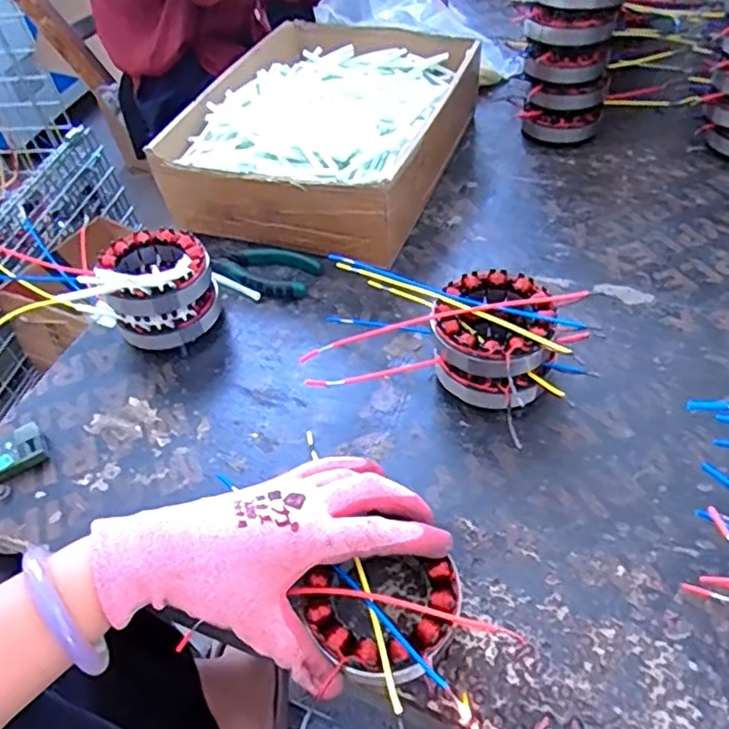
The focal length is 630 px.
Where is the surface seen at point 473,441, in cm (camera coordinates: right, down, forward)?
(7.7, 5.4, 44.4)

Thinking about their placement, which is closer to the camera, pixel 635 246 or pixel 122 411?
pixel 122 411

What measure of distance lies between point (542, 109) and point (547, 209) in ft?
0.464

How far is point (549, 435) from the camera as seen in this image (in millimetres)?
441

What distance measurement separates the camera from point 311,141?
1.850ft

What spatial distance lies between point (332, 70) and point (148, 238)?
12.77 inches

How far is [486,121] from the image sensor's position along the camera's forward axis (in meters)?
0.745

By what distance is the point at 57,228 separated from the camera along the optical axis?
4.090 ft

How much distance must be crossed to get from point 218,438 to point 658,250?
41.6 centimetres

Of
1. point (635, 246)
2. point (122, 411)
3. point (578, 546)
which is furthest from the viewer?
point (635, 246)

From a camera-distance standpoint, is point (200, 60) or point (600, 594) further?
point (200, 60)

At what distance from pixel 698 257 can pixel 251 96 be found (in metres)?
0.457

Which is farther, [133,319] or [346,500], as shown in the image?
[133,319]

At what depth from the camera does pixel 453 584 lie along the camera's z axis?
1.141 feet

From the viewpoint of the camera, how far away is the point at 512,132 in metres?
0.719

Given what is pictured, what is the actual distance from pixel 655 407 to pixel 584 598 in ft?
0.523

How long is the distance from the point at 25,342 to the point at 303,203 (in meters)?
0.755

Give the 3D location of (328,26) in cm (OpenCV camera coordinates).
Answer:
(-4.2, -39.7, 73.7)

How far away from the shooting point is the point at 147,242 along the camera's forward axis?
1.712 ft

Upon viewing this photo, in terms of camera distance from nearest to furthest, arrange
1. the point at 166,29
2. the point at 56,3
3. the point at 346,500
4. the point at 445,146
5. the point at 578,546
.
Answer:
the point at 346,500
the point at 578,546
the point at 445,146
the point at 166,29
the point at 56,3

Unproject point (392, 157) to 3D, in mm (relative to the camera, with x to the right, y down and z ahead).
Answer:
(26, -189, 576)

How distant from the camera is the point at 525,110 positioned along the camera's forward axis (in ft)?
2.257

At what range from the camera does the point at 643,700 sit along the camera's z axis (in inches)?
12.81
